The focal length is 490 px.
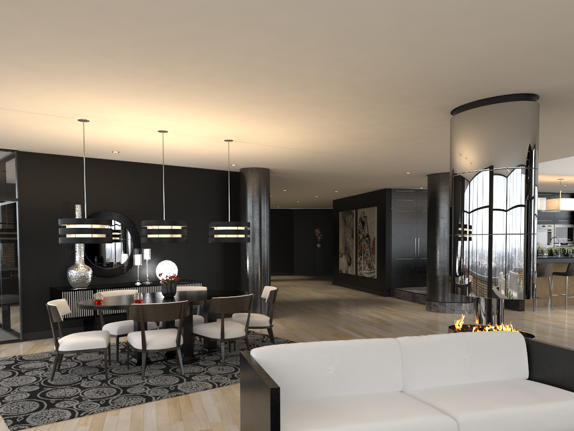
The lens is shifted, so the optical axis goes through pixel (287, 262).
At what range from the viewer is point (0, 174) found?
6924 mm

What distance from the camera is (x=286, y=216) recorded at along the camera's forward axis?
66.4 feet

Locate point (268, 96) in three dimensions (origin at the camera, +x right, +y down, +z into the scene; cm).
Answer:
(-16, -150, 445)

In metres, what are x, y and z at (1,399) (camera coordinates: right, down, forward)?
(-2.57, 1.23, 4.45)

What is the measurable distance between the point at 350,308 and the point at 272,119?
5.84 metres

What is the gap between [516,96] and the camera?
443 centimetres

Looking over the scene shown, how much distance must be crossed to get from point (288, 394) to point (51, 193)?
5906 millimetres

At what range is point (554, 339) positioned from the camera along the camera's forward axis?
7.13 metres

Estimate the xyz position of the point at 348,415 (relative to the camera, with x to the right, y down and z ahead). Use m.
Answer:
(0.33, 0.81, 2.62)

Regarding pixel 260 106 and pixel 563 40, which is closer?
pixel 563 40

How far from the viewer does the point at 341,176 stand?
10.1 m

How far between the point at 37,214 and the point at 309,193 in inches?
314

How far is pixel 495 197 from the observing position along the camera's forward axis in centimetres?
453

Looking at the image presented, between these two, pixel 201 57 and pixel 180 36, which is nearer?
pixel 180 36

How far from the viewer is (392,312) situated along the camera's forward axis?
986 cm

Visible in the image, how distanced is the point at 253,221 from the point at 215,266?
1.10 metres

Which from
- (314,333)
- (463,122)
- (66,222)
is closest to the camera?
(463,122)

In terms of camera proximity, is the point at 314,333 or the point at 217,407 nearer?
the point at 217,407

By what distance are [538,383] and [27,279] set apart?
264 inches

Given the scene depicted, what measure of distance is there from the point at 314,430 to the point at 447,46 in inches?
103

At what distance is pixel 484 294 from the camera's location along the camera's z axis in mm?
4624

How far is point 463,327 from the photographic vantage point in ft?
17.0

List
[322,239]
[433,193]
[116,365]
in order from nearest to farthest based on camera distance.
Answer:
[116,365] < [433,193] < [322,239]
